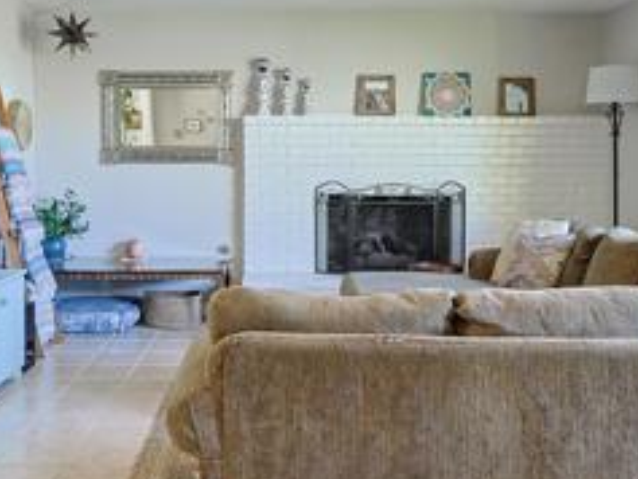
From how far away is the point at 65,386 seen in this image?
165 inches

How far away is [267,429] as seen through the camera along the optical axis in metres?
2.18

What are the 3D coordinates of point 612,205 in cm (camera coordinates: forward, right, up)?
(604, 221, 27)

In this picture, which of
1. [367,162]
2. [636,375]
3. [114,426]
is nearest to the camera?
[636,375]

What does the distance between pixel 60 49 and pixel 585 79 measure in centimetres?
407

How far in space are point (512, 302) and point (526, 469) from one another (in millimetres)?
451

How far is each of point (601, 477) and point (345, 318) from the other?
31.5 inches

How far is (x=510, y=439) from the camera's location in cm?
219

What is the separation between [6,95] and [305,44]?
223cm

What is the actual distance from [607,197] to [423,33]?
1876 mm

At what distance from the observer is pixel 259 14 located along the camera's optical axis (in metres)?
5.91

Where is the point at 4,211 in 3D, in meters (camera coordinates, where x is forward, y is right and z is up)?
(4.70, -1.92, 0.18)

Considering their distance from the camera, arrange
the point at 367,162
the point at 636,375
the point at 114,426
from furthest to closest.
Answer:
the point at 367,162, the point at 114,426, the point at 636,375

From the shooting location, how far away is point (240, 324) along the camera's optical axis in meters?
2.27

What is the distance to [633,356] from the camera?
2175 mm

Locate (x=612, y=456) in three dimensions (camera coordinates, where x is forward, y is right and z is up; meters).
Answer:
(2.19, 0.78, -0.58)

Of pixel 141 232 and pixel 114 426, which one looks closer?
pixel 114 426

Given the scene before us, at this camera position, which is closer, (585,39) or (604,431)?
(604,431)

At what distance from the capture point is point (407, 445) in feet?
7.19

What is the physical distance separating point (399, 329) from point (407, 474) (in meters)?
0.39

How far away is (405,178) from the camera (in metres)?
6.00

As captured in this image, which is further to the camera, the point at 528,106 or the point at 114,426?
the point at 528,106

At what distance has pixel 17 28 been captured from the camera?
548cm
